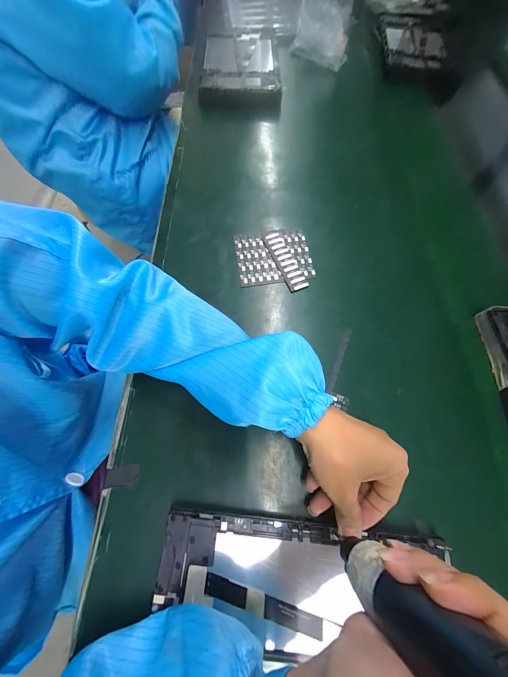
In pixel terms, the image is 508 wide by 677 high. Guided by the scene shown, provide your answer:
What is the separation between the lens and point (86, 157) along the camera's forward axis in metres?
0.521

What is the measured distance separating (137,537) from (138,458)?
0.068m

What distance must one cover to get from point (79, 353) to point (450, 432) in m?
0.558

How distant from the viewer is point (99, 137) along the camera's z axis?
515 millimetres

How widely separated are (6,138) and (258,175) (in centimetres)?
51.2

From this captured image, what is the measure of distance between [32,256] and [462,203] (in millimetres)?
1476

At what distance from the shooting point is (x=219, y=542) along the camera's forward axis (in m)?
0.269

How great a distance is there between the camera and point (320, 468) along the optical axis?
197mm

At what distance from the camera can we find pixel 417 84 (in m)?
0.590

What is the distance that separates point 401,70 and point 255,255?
1.982 feet

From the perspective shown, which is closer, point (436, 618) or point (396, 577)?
point (436, 618)

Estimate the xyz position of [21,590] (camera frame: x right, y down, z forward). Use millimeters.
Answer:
(-211, 229, 231)

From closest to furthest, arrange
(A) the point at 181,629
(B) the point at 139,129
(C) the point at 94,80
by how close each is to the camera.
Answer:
(A) the point at 181,629
(C) the point at 94,80
(B) the point at 139,129

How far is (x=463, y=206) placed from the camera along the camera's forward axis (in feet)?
3.581

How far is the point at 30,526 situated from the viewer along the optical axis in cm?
22.4

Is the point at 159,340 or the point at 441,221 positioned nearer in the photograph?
the point at 159,340

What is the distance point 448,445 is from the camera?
0.880ft

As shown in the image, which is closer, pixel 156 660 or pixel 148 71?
pixel 156 660

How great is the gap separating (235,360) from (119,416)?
0.522 feet

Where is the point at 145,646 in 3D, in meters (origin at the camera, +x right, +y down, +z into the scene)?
(-0.076, 0.217, 0.179)

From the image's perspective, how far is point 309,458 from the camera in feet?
0.669

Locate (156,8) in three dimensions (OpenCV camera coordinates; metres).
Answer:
(-0.199, -0.676, 0.521)

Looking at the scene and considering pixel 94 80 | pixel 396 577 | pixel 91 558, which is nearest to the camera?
pixel 396 577
